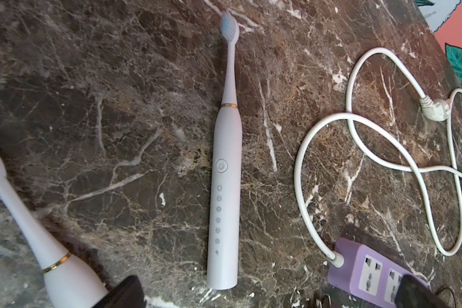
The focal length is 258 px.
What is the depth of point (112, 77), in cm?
18.5
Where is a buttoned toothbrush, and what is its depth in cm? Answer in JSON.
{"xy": [224, 198], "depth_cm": 20.4}
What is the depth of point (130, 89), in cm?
19.1
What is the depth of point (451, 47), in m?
0.53
